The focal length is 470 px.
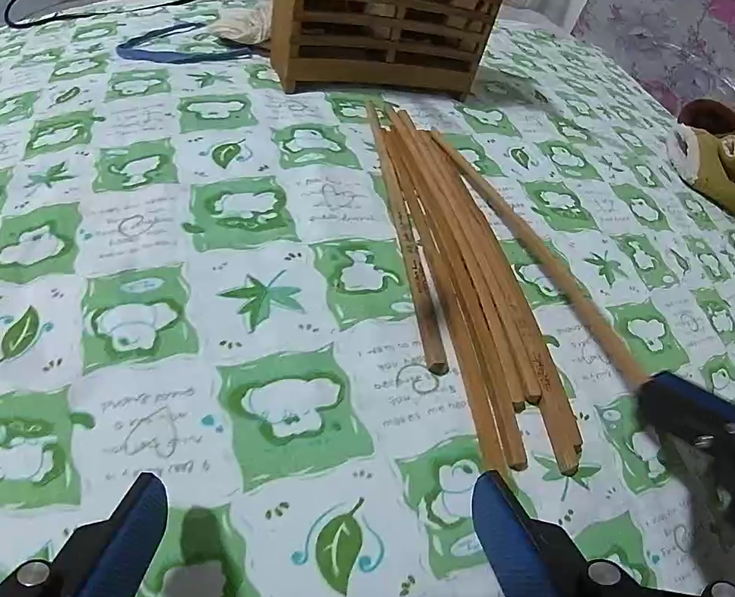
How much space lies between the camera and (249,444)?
0.453 feet

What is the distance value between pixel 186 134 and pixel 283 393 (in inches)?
6.38

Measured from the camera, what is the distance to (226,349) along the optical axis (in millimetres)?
158

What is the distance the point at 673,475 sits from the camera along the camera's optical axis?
0.16 metres

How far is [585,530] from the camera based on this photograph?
142mm

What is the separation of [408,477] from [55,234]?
177mm

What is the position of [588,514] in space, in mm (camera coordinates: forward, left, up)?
(147, -85, -77)

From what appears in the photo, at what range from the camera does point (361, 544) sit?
126 mm

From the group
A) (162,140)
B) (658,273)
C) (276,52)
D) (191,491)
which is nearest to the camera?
(191,491)

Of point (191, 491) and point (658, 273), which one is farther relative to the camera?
point (658, 273)

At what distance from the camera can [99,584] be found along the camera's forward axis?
0.207ft

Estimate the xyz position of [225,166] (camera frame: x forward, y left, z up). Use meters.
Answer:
(0.220, 0.069, 0.067)

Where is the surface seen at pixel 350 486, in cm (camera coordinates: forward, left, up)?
(13.7, 0.5, -5.8)

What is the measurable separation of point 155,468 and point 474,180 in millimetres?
218

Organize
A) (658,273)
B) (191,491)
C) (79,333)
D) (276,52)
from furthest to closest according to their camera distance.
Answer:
(276,52)
(658,273)
(79,333)
(191,491)

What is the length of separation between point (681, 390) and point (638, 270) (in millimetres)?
111

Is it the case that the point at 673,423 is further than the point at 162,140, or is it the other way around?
the point at 162,140

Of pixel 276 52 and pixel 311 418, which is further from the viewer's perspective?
pixel 276 52

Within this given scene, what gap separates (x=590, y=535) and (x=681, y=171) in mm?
387

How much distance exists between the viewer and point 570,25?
0.78 m

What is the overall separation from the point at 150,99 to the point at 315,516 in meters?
0.26

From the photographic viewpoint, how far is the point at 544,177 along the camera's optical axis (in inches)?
11.18

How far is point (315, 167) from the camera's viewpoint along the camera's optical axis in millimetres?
231
